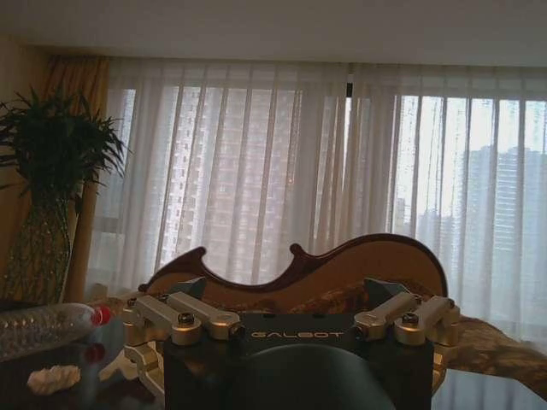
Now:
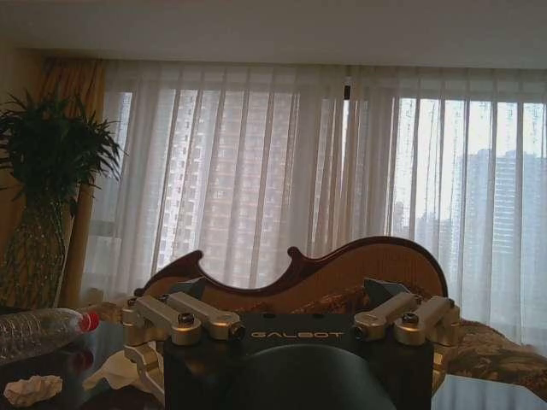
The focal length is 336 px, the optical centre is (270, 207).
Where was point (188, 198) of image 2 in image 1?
[190, 194]
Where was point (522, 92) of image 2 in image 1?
[524, 90]
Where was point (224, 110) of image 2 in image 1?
[227, 106]
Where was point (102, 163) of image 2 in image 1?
[106, 160]
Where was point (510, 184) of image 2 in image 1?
[512, 181]
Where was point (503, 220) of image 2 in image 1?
[505, 217]
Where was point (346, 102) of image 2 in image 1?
[348, 99]
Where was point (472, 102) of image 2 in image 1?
[474, 100]
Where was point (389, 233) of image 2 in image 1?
[390, 230]
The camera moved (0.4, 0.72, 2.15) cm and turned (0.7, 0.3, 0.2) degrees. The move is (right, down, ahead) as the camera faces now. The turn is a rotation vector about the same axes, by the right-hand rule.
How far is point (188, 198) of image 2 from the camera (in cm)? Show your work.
In image 1: (190, 194)
Lens distortion: small
Without the rotation = (190, 194) rotated by (-0.7, -0.3, -0.2) degrees = (188, 198)
Shift in x = 188 - 188 = 0 px, too small to triangulate
Depth ≈ 259.1 cm
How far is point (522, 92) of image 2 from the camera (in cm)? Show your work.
In image 1: (524, 90)
Lens distortion: small
Without the rotation = (524, 90) rotated by (-0.7, -0.3, -0.2) degrees = (520, 94)
Shift in x = 520 - 522 = -2 px, too small to triangulate
Depth ≈ 237.2 cm
